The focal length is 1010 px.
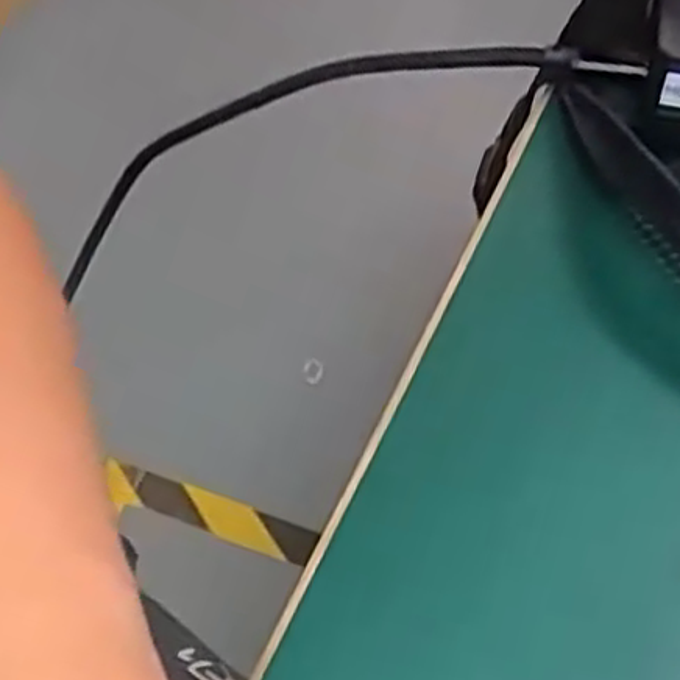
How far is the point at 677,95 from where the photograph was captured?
0.962 feet

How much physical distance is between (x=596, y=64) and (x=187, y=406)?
31.6cm

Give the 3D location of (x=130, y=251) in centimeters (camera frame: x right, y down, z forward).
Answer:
(-9.7, -3.9, 50.3)

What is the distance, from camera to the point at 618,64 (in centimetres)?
31.5

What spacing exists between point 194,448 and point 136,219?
145mm

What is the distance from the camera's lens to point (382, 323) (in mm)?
489

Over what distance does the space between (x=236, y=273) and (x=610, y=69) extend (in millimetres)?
226

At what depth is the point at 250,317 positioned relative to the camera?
0.510 metres

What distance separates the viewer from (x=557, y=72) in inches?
12.76

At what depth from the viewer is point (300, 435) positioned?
1.810 ft

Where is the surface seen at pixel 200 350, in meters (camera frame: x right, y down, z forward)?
(-0.070, 0.007, 0.535)

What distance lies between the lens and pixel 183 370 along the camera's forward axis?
0.546m

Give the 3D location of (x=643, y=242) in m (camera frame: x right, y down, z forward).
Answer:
(0.086, -0.027, 0.286)

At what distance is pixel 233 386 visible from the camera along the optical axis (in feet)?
1.788

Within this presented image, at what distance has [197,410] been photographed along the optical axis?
563 mm
